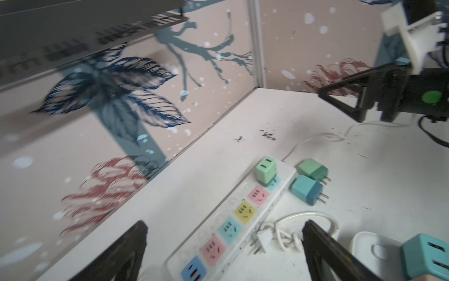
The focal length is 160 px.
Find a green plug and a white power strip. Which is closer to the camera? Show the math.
Green plug: pixel (265, 169), depth ≈ 31.3 cm
White power strip: pixel (201, 260), depth ≈ 26.6 cm
Compare the depths: 26.6 < 31.3
Answer: white power strip
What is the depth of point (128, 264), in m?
0.080
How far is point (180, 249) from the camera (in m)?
0.286
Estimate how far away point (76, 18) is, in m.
0.216
